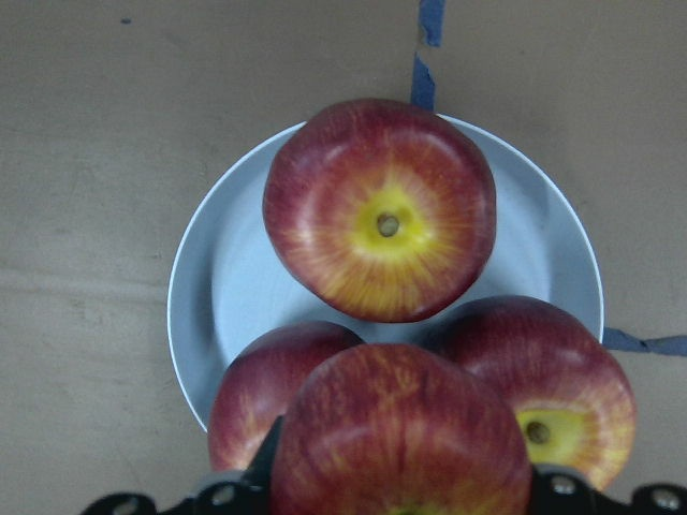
<question>What's the left-right and up-down distance between where the gripper is pointing and the apple at 380,197?
a: left by 0.2 cm / up by 7.7 cm b: left by 0.2 cm / down by 7.7 cm</question>
<answer>a: left by 0.2 cm / up by 7.7 cm</answer>
<question>Say how far the tool tip is from the plate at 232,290.
a: 10.1 cm b: 6.9 cm</question>
<answer>a: 10.1 cm</answer>
